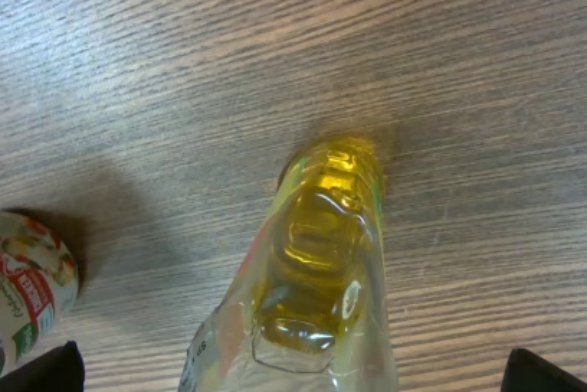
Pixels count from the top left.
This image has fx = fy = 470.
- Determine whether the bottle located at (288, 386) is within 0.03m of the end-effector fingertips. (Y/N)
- Y.
